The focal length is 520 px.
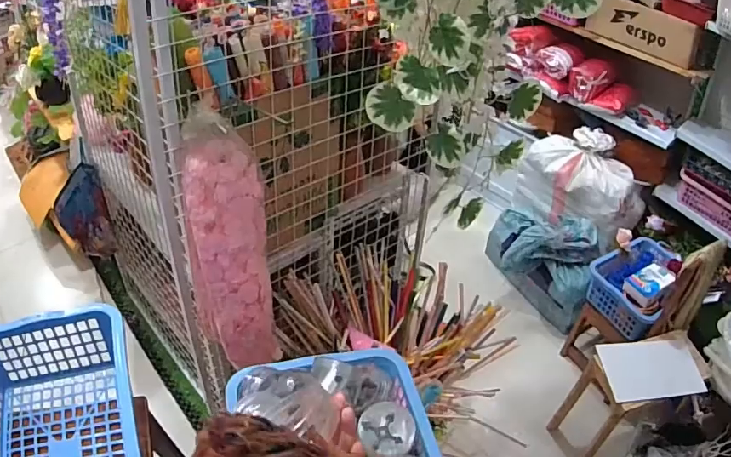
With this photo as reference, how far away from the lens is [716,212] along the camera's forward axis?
1914mm

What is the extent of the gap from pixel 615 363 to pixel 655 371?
0.13 meters

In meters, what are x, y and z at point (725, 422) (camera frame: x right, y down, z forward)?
(1.292, 0.644, 1.420)

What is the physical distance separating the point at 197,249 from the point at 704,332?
75.39 inches

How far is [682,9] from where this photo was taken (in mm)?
1748

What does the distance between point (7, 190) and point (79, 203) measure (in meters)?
1.81

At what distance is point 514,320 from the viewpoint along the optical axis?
6.899 ft

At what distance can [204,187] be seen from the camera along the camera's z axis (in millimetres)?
877

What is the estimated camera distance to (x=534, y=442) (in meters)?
1.66

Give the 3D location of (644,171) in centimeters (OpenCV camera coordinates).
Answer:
(124.0, -26.2, 206.1)

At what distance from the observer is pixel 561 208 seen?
2.15 metres

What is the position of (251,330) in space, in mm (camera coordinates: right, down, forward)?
(-237, 213, 1055)

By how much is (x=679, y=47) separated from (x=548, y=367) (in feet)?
4.62

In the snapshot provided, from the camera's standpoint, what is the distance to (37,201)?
2.12m

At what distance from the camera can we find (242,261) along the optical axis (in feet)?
3.19

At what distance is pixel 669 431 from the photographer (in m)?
1.36
